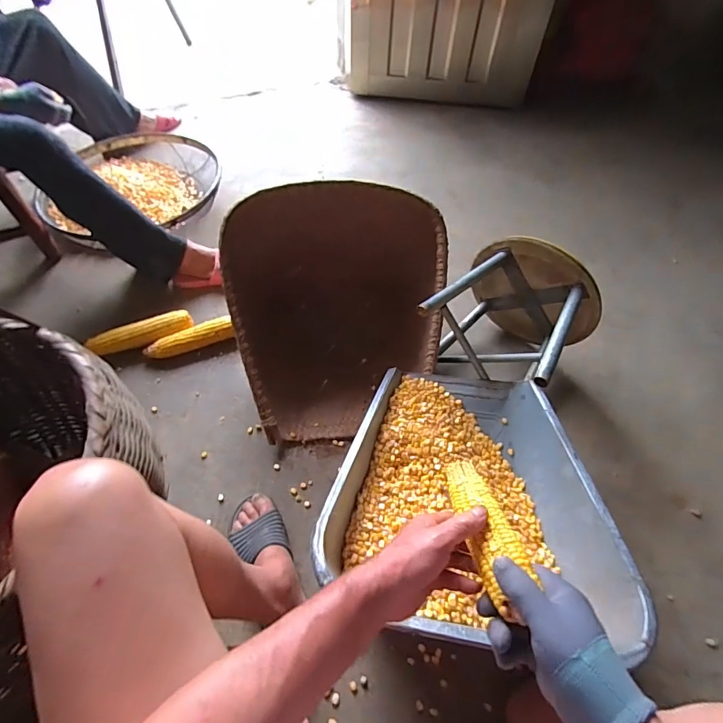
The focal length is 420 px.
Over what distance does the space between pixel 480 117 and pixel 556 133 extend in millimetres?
293

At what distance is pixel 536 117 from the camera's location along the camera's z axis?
61.35 inches

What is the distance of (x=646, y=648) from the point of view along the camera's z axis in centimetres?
49.6

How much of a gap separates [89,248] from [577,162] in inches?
61.98

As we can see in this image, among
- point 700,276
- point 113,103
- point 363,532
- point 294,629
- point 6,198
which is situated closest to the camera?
point 294,629

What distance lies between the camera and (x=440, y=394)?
860 mm

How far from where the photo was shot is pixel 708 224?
4.389 ft

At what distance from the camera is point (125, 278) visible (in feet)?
3.770

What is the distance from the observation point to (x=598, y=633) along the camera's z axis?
33.1 centimetres

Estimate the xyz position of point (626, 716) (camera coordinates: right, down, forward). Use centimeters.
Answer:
(18.2, 24.3, 28.8)

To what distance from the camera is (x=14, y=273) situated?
3.972 ft

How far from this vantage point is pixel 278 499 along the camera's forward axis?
83.8cm

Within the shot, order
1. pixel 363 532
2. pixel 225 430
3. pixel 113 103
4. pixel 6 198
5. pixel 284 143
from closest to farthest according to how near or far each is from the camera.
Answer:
pixel 363 532
pixel 225 430
pixel 6 198
pixel 113 103
pixel 284 143

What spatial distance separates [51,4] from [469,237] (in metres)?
1.802

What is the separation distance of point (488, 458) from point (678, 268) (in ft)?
3.041

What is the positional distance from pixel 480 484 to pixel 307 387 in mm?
588

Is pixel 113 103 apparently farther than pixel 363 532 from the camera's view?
Yes

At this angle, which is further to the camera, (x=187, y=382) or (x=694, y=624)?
(x=187, y=382)

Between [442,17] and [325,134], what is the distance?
58.0 cm

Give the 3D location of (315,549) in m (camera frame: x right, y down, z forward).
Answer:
(-0.062, 0.254, 0.568)

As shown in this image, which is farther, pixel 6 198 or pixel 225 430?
pixel 6 198

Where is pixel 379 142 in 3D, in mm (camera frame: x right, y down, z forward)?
(68, -811, 1555)

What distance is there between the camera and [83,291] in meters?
1.127
